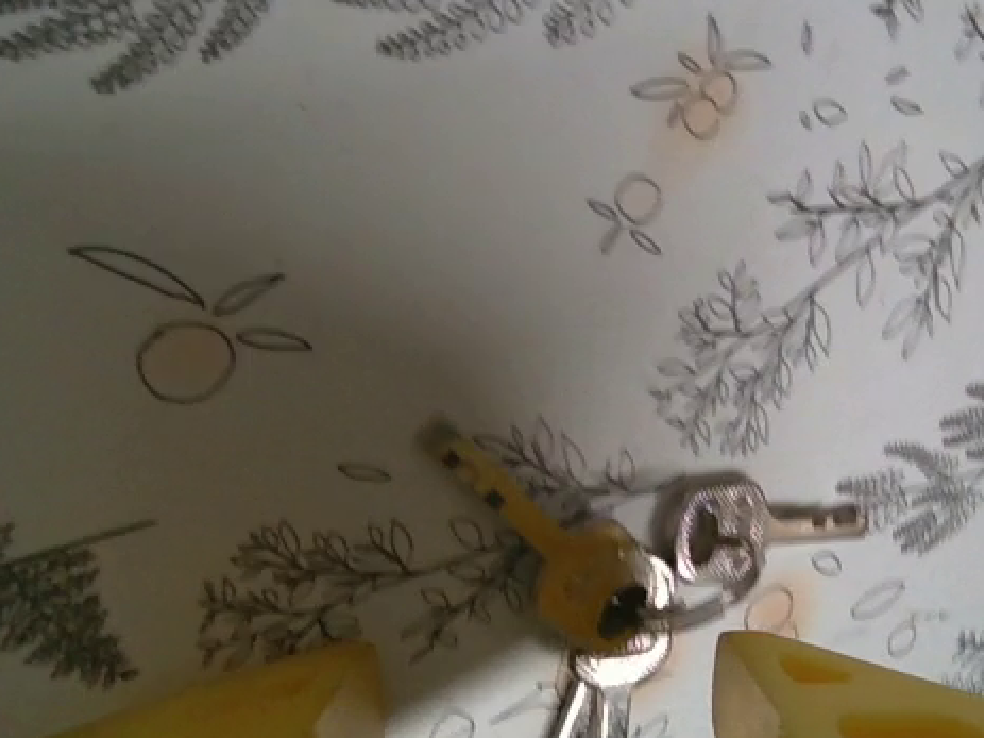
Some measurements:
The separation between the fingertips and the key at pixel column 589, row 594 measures 1.1 centimeters.
